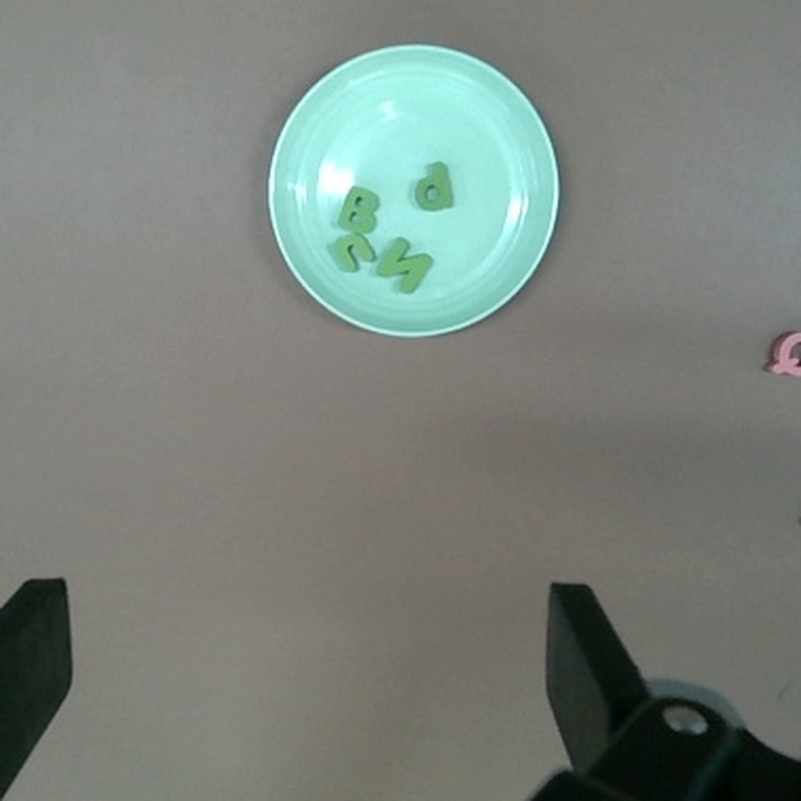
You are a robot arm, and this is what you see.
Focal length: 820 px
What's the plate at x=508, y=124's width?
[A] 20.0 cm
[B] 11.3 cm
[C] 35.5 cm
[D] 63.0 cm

[A] 20.0 cm

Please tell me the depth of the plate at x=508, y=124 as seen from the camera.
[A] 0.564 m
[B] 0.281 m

[A] 0.564 m

